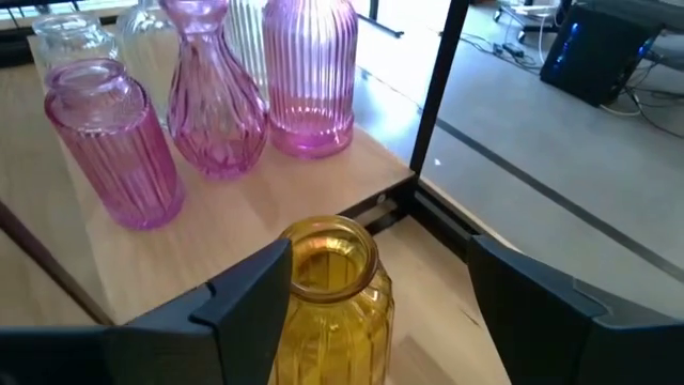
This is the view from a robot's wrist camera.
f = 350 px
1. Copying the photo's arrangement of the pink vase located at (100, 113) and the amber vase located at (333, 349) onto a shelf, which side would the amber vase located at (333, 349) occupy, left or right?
right
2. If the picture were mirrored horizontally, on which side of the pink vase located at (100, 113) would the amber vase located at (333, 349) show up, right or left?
left
